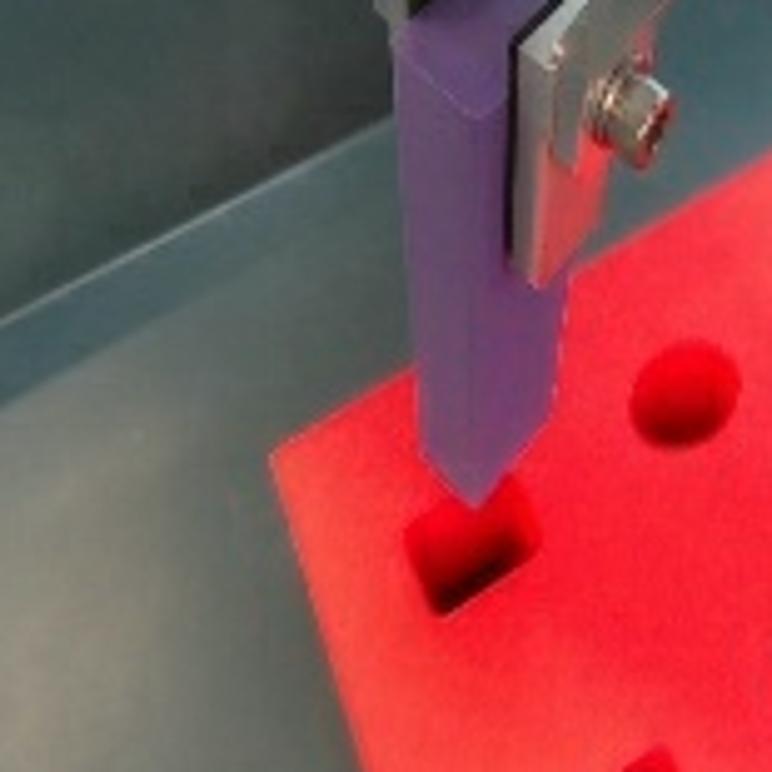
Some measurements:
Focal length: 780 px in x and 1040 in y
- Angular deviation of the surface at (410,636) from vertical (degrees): 90°
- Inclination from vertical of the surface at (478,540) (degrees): 10°
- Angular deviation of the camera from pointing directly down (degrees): 33°
